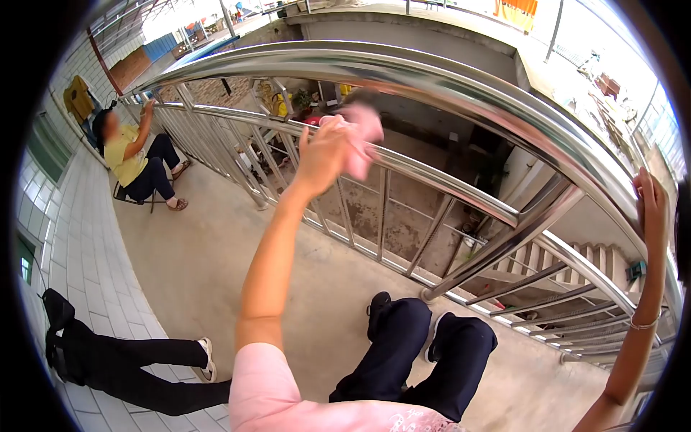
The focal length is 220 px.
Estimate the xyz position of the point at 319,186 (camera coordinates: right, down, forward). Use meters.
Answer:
(-0.051, -0.062, 0.310)

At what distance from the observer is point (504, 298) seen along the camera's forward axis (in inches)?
114.66

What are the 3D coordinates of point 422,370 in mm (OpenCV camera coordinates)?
(290, 603, 783)

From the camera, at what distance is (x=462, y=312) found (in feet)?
2.977

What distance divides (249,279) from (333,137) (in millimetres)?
247

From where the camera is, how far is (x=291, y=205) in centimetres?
31.3

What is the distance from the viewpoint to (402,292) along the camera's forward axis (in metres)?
0.971

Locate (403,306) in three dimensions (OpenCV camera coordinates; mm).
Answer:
(114, 182, 495)

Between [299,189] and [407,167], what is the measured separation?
0.172m

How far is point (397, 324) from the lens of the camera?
18.27 inches

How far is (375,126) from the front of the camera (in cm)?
35.7

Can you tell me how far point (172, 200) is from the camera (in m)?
1.277

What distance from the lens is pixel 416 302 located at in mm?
506

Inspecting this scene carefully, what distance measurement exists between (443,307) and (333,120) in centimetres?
91.6

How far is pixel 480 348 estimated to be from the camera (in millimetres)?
422
